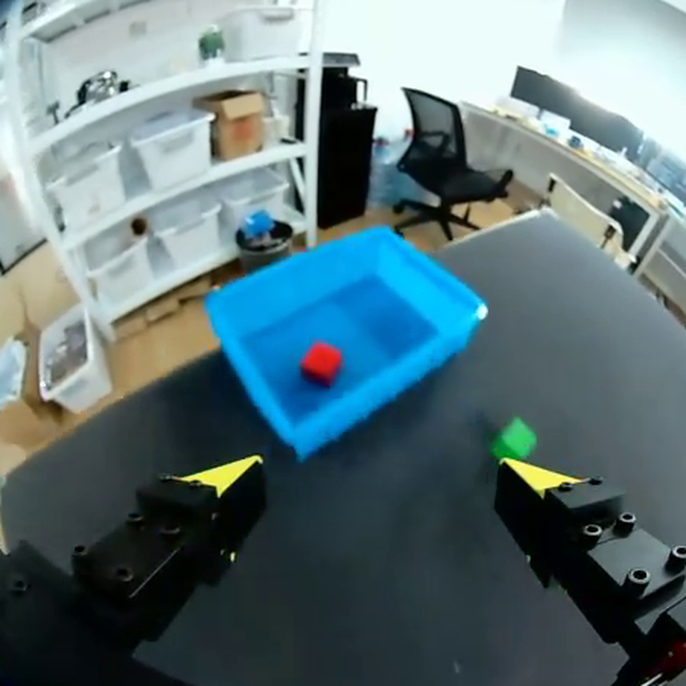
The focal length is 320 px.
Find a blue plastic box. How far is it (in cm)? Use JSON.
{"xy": [364, 292], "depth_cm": 39.5}
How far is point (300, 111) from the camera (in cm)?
128.8
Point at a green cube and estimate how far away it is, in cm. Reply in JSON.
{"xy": [516, 440], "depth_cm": 27.0}
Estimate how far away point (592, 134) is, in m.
1.837
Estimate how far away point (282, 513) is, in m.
0.233
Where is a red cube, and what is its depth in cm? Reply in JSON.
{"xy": [321, 364], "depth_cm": 29.1}
